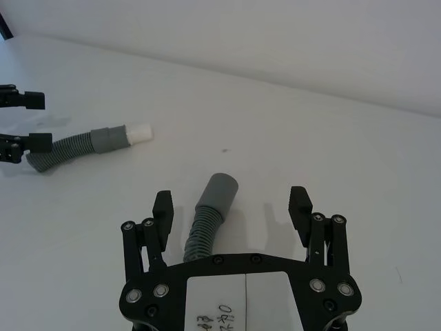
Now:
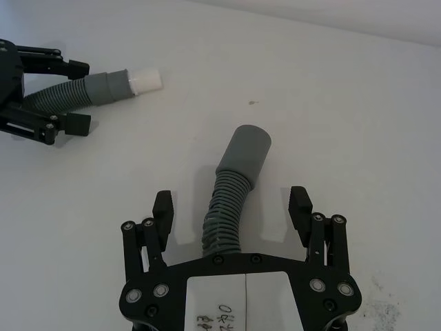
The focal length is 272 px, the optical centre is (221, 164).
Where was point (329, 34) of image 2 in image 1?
[288, 96]
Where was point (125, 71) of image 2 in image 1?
[124, 126]
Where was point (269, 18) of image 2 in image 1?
[241, 82]
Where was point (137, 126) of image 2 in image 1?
[131, 170]
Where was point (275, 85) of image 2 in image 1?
[244, 138]
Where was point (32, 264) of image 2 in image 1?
[42, 283]
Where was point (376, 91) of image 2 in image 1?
[322, 142]
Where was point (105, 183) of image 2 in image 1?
[104, 216]
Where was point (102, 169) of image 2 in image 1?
[102, 205]
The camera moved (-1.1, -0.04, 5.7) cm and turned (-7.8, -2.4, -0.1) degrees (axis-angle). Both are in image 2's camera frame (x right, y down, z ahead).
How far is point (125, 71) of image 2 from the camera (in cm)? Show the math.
Same point in image 1: (124, 126)
Lens distortion: small
Without the rotation = (124, 126) rotated by (7.8, 2.4, 0.1) degrees = (134, 88)
Disparity in y = 88 - 71 = 17 px
Pixels from centre = 88 - 164 = -76 px
Depth = (focal length * move down - pixels from centre * move ahead) / disparity = (272 * (-0.04) - (-76) * 5.7) / 17 = (-10.88 - (-433.2)) / 17 = 422.32 / 17 = 24.8 cm
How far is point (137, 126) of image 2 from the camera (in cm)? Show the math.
Same point in image 1: (131, 170)
Lens distortion: small
Without the rotation = (131, 170) rotated by (7.8, 2.4, 0.1) degrees = (143, 133)
Disparity in y = 133 - 126 = 7 px, too small to triangulate
Depth by eye ≈ 23.5 cm
